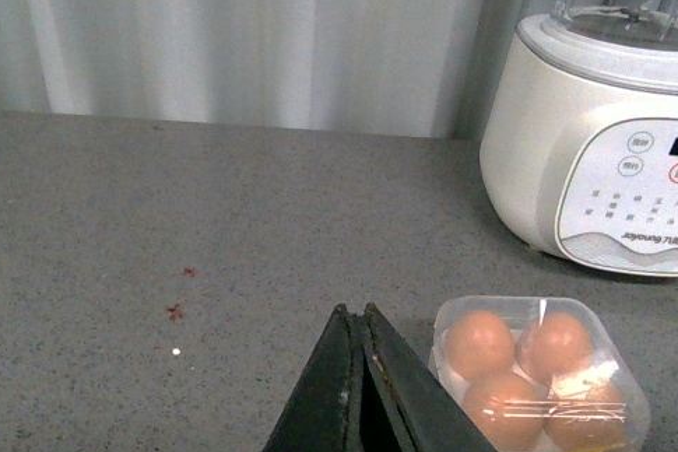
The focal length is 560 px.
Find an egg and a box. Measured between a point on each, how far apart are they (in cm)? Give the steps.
Egg: at (480, 344), depth ≈ 32.4 cm
Box: at (547, 388), depth ≈ 30.4 cm
Gap in the image plane ≈ 3.6 cm
Depth gap = 32.4 - 30.4 = 2.0 cm
Total distance = √(gap in the image plane² + depth gap²) = √(3.6² + 2.0²) = 4.1 cm
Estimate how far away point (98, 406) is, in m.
0.33
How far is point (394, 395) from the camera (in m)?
0.07
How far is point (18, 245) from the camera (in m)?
0.47
